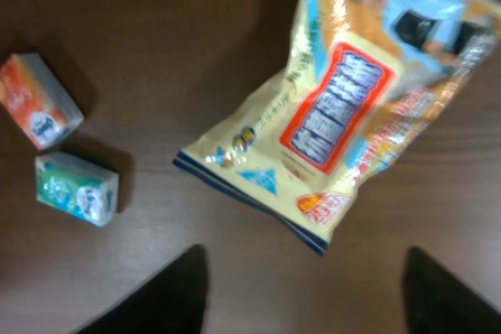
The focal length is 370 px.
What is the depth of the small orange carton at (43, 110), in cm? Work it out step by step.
Actual size: about 7.9 cm
Endpoints: (6, 62), (64, 136)
Apparent size = sqrt((64 - 6)^2 + (136 - 62)^2) = 94 px
Depth = focal length * actual size / apparent size = 370 * 7.9 / 94 = 31.1 cm
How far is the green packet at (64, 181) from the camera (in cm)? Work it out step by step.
Actual size: about 7.9 cm
Endpoints: (36, 170), (116, 203)
Apparent size = sqrt((116 - 36)^2 + (203 - 170)^2) = 87 px
Depth = focal length * actual size / apparent size = 370 * 7.9 / 87 = 33.6 cm
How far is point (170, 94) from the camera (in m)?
0.315
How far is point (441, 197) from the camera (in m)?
0.281
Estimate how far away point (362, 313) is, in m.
0.332
